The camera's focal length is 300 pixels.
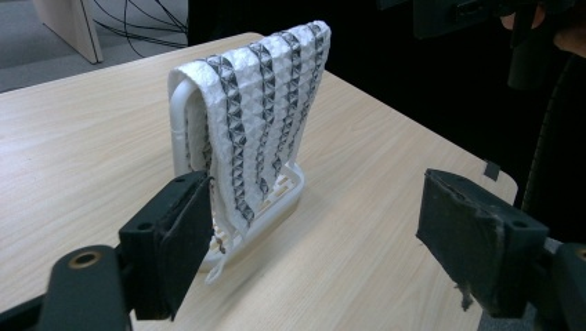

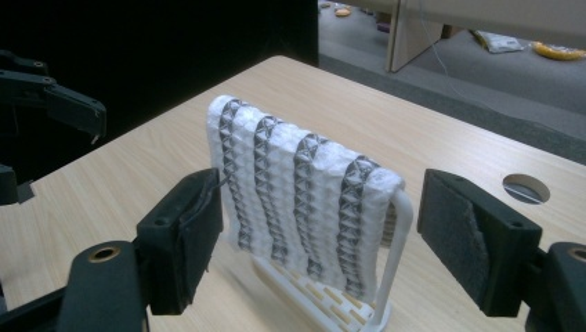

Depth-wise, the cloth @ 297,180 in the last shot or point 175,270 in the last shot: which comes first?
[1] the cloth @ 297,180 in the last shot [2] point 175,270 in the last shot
2
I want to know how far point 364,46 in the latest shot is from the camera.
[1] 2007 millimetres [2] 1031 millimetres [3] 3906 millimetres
1
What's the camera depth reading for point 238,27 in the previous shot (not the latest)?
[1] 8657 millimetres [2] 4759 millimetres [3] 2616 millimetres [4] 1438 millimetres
4
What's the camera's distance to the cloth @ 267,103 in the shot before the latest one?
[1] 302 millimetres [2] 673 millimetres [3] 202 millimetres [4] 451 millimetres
3
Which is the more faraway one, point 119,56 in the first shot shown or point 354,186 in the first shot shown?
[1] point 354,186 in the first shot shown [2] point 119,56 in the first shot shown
2
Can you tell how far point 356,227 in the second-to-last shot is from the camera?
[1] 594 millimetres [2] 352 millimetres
2
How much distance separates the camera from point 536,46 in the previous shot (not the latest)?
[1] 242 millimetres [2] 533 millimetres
1
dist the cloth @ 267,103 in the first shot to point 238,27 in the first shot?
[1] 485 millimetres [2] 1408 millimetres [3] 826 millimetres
2
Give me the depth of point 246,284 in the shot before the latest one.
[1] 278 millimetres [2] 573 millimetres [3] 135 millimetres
1
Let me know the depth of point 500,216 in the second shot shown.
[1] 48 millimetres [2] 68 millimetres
2
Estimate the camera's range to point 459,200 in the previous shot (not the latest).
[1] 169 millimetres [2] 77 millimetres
2
